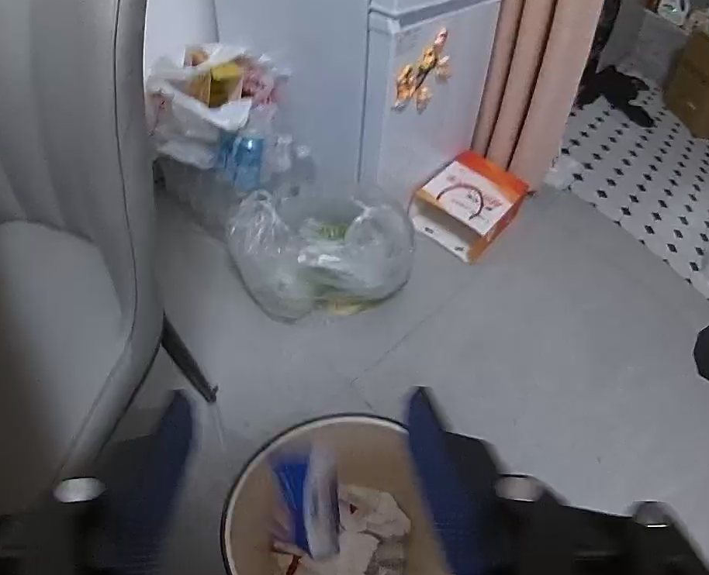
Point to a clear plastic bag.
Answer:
[327, 261]

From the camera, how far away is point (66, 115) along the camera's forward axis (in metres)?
0.429

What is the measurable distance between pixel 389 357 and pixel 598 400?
1.616 ft

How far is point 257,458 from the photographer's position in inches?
17.16

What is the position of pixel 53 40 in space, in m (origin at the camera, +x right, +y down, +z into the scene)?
(-0.311, -0.264, 0.381)

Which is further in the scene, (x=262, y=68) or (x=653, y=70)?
(x=653, y=70)

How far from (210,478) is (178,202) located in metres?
0.747

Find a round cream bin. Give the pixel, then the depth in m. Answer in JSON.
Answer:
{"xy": [250, 520], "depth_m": 0.466}

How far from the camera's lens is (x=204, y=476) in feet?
2.624

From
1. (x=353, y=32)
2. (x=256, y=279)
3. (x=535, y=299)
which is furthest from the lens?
(x=535, y=299)

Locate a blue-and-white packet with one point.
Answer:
[309, 504]

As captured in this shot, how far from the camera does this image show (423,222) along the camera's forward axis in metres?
1.194

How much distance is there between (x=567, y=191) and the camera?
1378 millimetres

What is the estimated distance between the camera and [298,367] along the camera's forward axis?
0.957m

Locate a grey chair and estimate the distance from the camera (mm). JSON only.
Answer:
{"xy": [25, 153], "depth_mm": 495}

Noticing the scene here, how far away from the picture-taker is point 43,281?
1.666ft

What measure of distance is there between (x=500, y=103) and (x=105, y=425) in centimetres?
116.4

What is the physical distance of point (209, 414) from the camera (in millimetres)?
877

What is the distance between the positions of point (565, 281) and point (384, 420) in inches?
34.35

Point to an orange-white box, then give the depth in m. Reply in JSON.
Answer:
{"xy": [469, 206], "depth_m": 1.130}

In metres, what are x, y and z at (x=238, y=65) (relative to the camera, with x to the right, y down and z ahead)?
(-0.255, -0.510, 0.985)

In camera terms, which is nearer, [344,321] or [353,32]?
[353,32]
